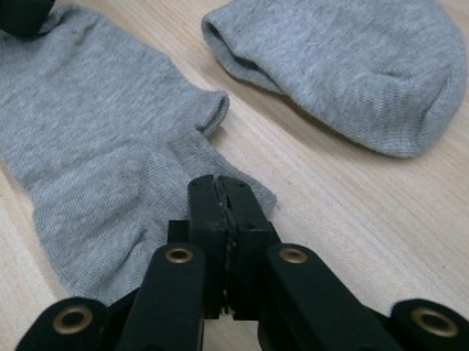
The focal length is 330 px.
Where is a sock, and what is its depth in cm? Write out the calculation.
Location: (96, 120)
Edge pixels: (21, 184), (201, 91)
Span in the image = sqrt((201 - 21)^2 + (184 - 91)^2) = 203 px
True span: about 7.8 cm
Distance = focal length * true span / span in the image = 330 * 7.8 / 203 = 12.7 cm
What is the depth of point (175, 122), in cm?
12.5
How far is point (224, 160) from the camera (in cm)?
10.3
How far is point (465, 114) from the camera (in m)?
0.127
